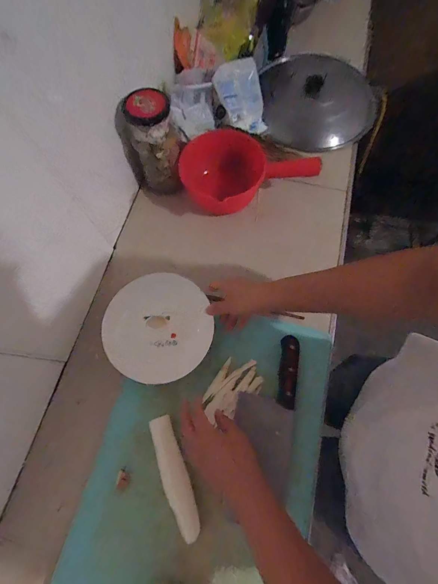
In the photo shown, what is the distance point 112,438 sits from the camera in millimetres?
451

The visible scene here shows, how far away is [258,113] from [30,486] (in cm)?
86.0

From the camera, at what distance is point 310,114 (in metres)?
0.648

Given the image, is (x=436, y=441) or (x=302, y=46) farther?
(x=302, y=46)

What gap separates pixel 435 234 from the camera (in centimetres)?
133.0

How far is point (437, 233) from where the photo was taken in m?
1.326

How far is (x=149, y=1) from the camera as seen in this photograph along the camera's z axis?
727mm

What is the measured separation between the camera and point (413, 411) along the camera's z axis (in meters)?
0.359

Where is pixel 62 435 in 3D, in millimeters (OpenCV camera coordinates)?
(-274, 251, 481)

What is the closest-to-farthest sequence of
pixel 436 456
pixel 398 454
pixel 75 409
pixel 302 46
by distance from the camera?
1. pixel 436 456
2. pixel 398 454
3. pixel 75 409
4. pixel 302 46

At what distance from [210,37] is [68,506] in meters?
1.117

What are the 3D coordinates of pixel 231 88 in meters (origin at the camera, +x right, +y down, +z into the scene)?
(0.029, -0.452, 0.611)

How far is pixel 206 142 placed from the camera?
601mm

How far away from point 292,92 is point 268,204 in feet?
0.907

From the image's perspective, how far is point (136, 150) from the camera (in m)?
0.532

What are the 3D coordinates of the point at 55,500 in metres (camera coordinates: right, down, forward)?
(-0.259, 0.330, 0.435)

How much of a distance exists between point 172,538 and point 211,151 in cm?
72.2

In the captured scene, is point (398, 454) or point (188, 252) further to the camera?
point (188, 252)

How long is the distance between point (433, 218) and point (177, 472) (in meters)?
1.504

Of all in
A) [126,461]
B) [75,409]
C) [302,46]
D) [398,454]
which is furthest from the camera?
[302,46]

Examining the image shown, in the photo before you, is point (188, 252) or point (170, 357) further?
point (188, 252)

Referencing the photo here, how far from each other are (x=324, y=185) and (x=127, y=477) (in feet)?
2.275

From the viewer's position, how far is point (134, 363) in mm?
483
